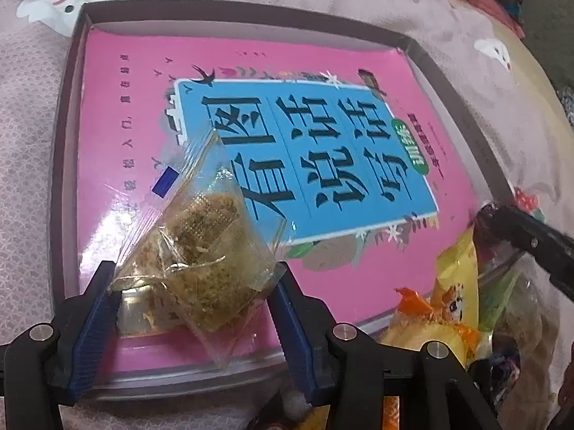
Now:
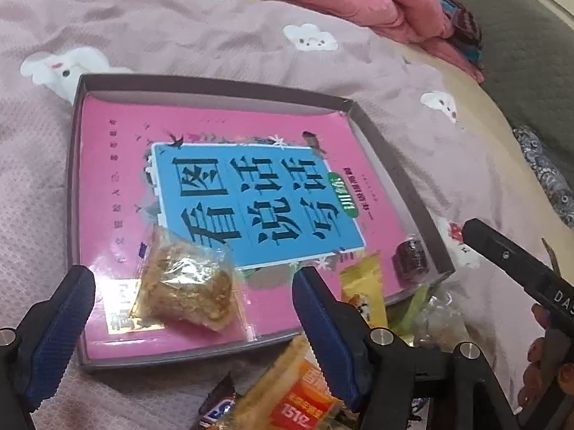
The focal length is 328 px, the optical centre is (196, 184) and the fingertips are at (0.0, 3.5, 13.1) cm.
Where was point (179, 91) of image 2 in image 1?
[208, 19]
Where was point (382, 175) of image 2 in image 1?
[449, 126]
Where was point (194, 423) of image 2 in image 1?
out of view
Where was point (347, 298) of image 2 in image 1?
[441, 290]
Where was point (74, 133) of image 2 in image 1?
[72, 71]
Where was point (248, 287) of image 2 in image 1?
[304, 268]
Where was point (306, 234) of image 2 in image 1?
[373, 195]
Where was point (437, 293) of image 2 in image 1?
[515, 275]
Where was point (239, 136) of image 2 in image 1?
[284, 71]
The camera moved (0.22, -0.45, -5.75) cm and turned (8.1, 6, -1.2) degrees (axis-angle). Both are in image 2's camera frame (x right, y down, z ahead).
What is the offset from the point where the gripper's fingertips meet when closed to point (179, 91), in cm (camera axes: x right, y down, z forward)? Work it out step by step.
Same point in image 1: (208, 19)
Lens distortion: too large to triangulate
Depth ≈ 29.4 cm
Right of the camera ≈ -1.6 cm
Down from the camera ≈ -8.6 cm
Offset = (right, down, depth) - fingertips = (-1.6, -8.6, 29.4) - (0.0, 3.5, 13.1) = (-1.6, -12.1, 16.3) cm
Between the fingers? no
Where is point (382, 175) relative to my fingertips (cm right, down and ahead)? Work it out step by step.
Same point in image 1: (449, 126)
Lens distortion: too large to triangulate
Depth ≈ 30.6 cm
Right of the camera ≈ 19.6 cm
Down from the camera ≈ -1.0 cm
Offset = (right, down, depth) - fingertips = (19.6, -1.0, 30.6) - (0.0, 3.5, 13.1) = (19.6, -4.5, 17.5) cm
Between the fingers? no
